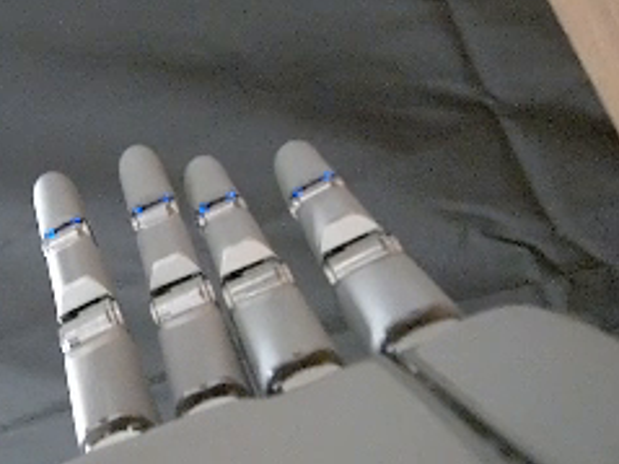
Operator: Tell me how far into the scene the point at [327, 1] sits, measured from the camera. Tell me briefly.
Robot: 49.6 cm.
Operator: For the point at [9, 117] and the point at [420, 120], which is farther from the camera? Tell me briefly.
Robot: It's the point at [9, 117].
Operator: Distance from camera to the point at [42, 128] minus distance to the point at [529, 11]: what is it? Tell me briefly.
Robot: by 7.0 cm
